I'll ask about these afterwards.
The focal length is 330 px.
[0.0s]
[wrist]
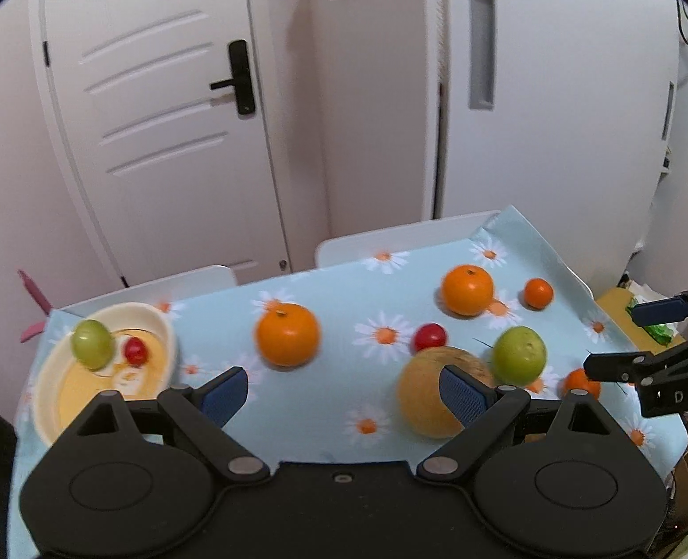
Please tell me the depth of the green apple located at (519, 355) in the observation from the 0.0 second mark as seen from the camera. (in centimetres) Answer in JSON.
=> {"answer_cm": 24}
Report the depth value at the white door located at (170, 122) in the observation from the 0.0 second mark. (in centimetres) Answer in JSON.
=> {"answer_cm": 94}
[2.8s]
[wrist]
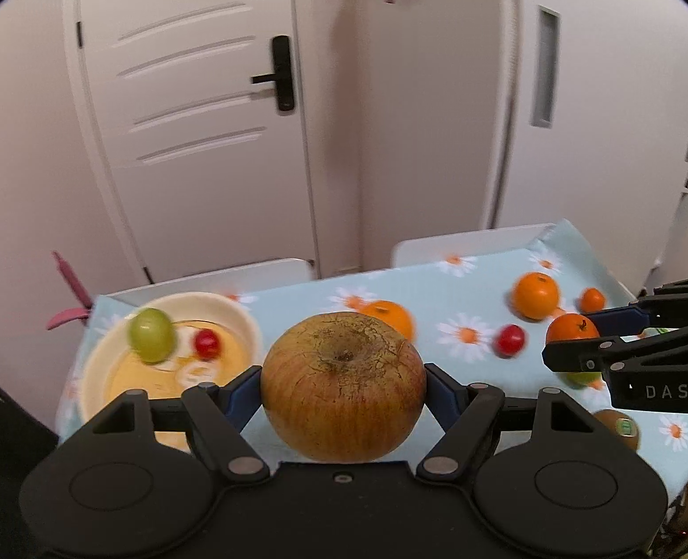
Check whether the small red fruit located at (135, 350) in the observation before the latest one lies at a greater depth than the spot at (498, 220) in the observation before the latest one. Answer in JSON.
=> {"answer": false}
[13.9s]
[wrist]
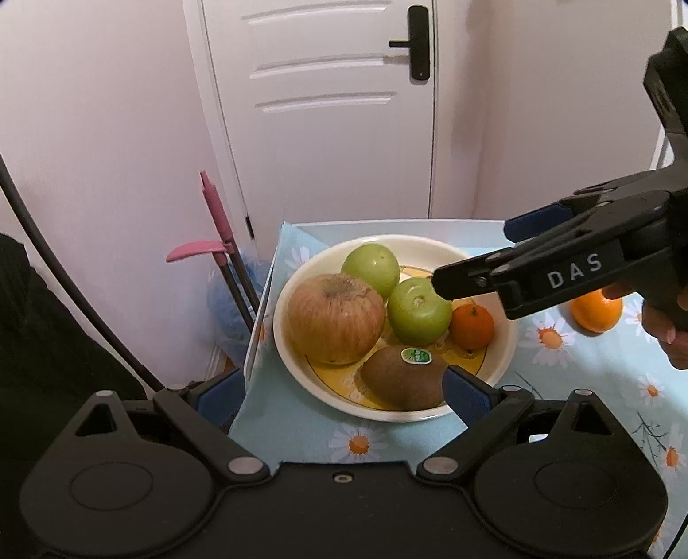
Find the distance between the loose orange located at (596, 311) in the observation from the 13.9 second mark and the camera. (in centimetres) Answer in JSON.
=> {"answer_cm": 24}
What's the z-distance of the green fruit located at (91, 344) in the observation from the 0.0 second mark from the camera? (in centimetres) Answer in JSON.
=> {"answer_cm": 27}
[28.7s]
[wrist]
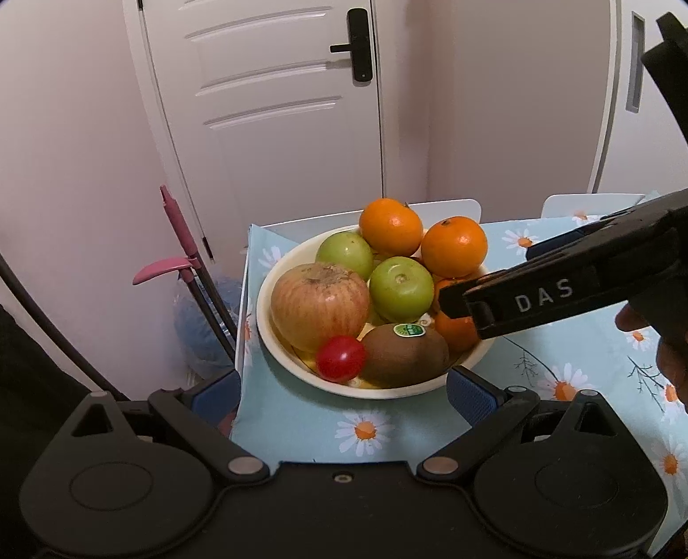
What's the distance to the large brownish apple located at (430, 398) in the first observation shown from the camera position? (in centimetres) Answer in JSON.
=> {"answer_cm": 20}
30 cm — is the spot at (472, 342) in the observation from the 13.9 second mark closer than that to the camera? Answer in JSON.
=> {"answer": true}
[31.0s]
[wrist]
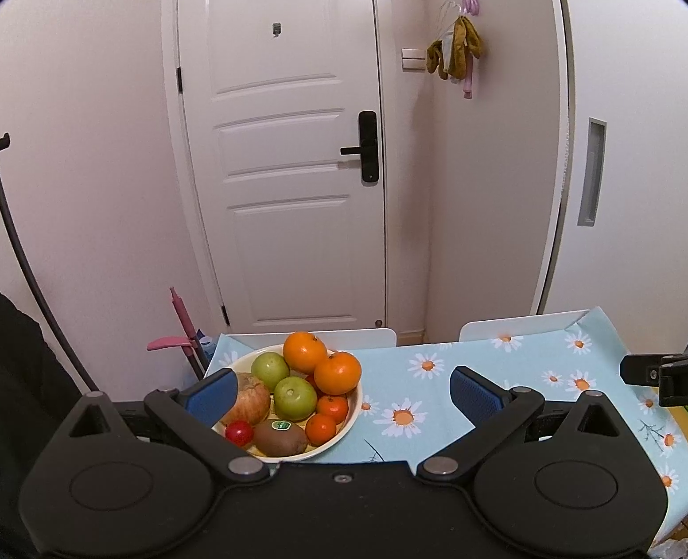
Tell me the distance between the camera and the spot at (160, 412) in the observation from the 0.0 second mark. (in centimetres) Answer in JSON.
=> {"answer_cm": 8}
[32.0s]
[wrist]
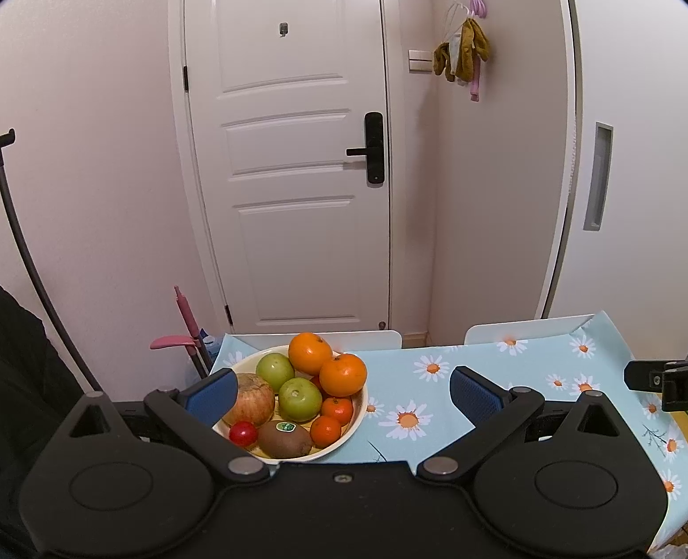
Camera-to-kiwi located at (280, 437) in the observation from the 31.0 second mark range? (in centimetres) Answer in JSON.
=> {"answer_cm": 32}
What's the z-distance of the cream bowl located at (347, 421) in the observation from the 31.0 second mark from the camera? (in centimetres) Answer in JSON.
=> {"answer_cm": 35}
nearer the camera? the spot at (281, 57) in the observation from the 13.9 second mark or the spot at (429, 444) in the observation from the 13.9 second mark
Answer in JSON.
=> {"answer": "spot at (429, 444) in the observation from the 13.9 second mark"}
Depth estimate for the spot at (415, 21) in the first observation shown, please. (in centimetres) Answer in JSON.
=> {"answer_cm": 33}
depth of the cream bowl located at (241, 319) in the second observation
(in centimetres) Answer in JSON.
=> {"answer_cm": 31}
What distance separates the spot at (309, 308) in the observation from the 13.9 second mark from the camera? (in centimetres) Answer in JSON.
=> {"answer_cm": 22}
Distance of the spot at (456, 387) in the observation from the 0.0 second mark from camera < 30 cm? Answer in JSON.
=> {"answer": true}
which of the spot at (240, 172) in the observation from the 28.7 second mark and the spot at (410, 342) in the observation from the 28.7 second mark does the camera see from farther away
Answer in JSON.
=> {"answer": "spot at (240, 172) in the observation from the 28.7 second mark"}
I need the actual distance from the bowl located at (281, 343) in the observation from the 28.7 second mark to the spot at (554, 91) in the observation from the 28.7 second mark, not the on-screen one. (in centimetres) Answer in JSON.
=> {"answer_cm": 65}
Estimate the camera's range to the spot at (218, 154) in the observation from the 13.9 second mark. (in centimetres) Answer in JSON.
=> {"answer_cm": 114}
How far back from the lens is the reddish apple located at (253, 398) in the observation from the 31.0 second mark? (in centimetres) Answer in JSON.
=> {"answer_cm": 35}
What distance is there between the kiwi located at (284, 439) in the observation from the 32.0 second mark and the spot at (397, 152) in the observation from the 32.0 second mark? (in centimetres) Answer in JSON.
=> {"answer_cm": 111}
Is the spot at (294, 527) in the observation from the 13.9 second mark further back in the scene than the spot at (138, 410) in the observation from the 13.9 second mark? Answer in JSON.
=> {"answer": false}
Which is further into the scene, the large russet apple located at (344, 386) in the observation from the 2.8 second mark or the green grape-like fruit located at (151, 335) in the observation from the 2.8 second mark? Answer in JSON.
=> {"answer": "green grape-like fruit"}
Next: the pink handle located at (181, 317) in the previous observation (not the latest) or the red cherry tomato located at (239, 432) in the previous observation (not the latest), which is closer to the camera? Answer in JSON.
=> {"answer": "red cherry tomato"}
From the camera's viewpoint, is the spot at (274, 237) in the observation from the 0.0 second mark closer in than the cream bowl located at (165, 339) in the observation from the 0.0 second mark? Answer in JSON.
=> {"answer": false}
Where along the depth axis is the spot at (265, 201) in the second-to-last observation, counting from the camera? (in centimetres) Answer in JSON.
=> {"answer_cm": 126}
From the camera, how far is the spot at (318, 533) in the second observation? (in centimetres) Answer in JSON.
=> {"answer_cm": 4}
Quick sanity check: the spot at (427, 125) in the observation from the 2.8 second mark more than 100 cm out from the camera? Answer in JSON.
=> {"answer": false}
